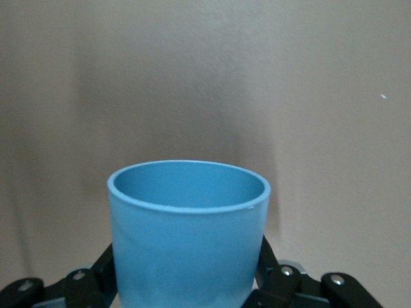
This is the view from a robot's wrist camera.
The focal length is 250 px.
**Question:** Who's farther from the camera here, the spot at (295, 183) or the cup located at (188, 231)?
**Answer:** spot at (295, 183)

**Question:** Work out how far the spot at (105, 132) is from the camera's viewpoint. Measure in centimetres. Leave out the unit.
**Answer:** 19.1

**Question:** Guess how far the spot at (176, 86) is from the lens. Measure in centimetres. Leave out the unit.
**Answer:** 19.1

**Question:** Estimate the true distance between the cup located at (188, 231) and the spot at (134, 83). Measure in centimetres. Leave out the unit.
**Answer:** 13.9

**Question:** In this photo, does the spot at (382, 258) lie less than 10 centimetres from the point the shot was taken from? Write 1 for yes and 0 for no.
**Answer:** 0

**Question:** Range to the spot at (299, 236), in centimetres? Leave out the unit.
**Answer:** 18.1

